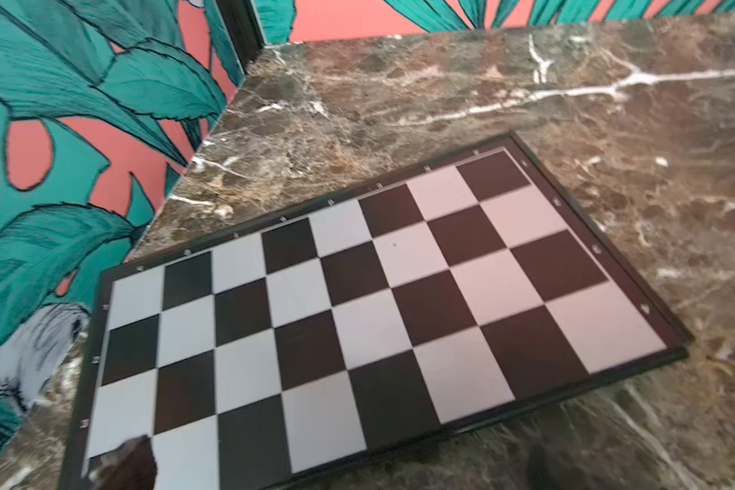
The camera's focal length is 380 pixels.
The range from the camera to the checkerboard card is 18.7 cm.
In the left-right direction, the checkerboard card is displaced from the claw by 2.8 cm to the right.
